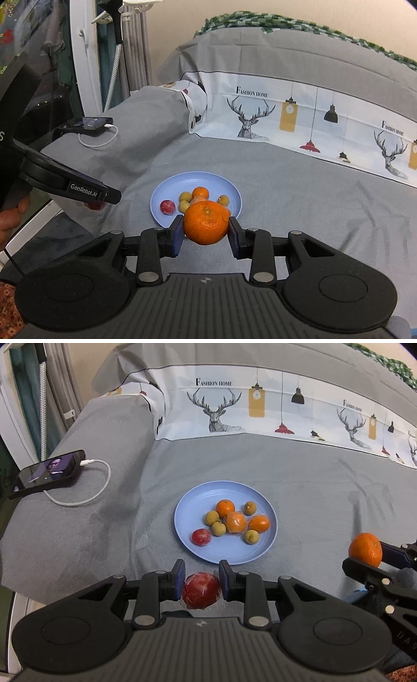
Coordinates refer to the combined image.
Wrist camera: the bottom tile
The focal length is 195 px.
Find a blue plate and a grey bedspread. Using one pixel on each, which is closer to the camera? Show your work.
Blue plate: at (187, 502), depth: about 39.9 cm
Grey bedspread: at (300, 479), depth: about 47.0 cm
Compare the depths: 39.9 < 47.0
Answer: blue plate
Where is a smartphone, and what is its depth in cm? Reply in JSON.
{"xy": [50, 472], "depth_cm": 22.9}
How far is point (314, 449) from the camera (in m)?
0.56
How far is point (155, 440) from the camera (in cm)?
56.4
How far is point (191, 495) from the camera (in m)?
0.40
